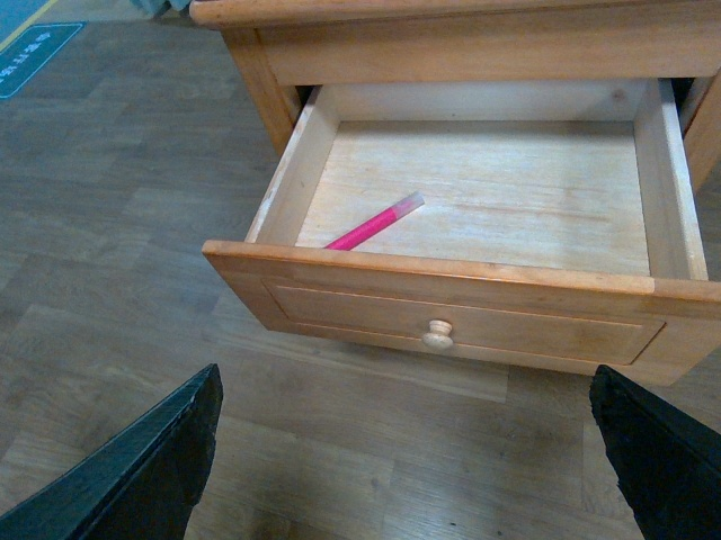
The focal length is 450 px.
Query: Suppose the arm on whichever side of the frame is closer handles the open drawer at (473, 316). Is that the left-side arm?
Result: no
Query: Is the left half of the image free of the part of the open drawer at (473, 316)?
Result: yes
